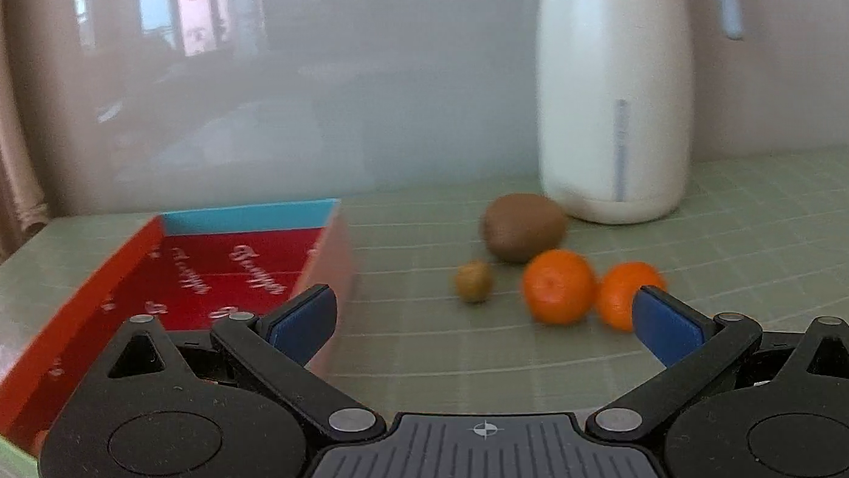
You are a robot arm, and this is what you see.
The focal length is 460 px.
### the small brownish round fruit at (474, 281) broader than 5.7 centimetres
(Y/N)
N

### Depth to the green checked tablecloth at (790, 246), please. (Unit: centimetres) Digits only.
28.3

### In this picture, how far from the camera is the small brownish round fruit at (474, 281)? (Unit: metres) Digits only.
0.264

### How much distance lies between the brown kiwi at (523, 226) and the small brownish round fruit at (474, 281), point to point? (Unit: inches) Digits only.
2.1

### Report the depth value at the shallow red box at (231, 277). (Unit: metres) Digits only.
0.307

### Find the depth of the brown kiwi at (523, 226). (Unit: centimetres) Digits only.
29.6

